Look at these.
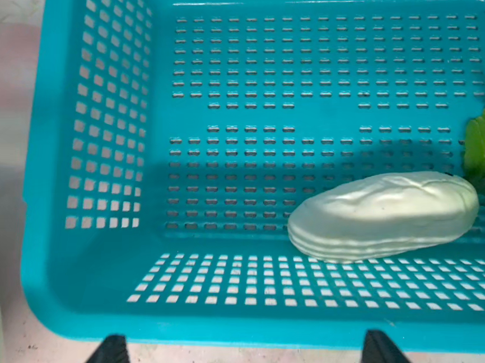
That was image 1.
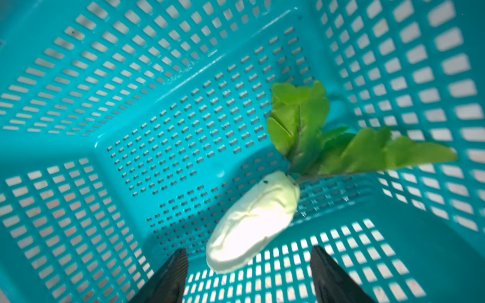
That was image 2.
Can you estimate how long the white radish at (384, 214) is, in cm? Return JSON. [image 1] {"value_cm": 12.3}
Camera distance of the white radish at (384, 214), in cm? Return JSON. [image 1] {"value_cm": 24.1}
